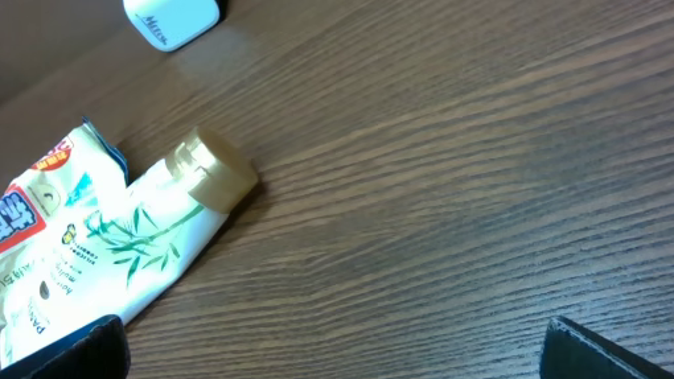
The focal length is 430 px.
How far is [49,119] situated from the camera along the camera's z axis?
548 millimetres

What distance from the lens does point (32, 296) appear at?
0.843ft

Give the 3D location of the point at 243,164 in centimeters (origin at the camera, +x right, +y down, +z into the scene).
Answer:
(-5.6, -1.5, 25.6)

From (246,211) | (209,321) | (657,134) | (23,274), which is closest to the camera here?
(657,134)

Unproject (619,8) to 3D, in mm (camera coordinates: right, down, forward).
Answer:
(134, -86, 202)

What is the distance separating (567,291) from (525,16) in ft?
0.50

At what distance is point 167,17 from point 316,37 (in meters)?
0.19

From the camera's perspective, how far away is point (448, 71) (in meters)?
0.24

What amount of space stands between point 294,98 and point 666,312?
23.3 cm

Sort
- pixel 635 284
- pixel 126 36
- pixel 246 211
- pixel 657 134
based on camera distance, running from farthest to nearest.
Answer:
pixel 126 36 → pixel 246 211 → pixel 657 134 → pixel 635 284

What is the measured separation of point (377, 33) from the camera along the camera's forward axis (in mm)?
287

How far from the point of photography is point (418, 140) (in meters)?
0.22

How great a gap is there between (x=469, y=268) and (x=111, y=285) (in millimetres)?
201

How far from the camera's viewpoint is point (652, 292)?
140 millimetres

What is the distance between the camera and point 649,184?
0.515 ft

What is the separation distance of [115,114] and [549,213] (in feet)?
1.41

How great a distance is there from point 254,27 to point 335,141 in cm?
19.3

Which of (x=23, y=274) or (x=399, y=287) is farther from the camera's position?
(x=23, y=274)

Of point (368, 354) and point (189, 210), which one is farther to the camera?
point (189, 210)

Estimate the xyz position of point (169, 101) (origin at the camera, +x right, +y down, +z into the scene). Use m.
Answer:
(-0.155, -0.082, 0.394)

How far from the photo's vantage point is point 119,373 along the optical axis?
0.09m

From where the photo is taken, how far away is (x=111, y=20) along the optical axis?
0.61m

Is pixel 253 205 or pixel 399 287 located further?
pixel 253 205
